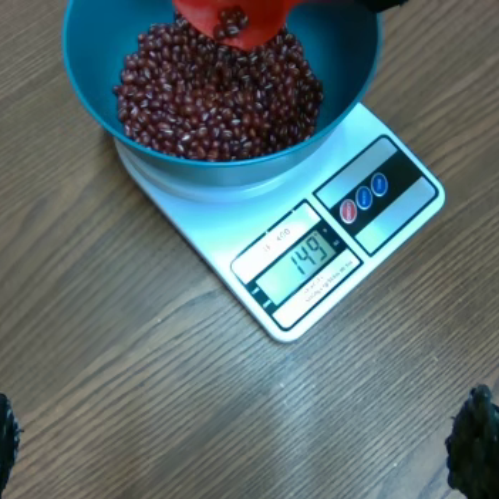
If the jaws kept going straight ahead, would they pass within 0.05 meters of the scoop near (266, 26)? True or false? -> false
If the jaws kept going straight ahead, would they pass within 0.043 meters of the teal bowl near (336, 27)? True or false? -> false
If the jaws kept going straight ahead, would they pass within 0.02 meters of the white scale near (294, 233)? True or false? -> false
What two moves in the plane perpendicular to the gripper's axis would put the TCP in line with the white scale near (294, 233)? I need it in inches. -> 1.3 to the right, 1.7 down
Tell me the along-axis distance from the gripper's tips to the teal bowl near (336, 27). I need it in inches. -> 9.6
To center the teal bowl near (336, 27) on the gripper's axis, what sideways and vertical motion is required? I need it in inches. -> 2.3 to the right, 3.0 up
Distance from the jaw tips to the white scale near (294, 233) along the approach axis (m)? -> 0.200
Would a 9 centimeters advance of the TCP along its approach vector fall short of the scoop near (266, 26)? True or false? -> true
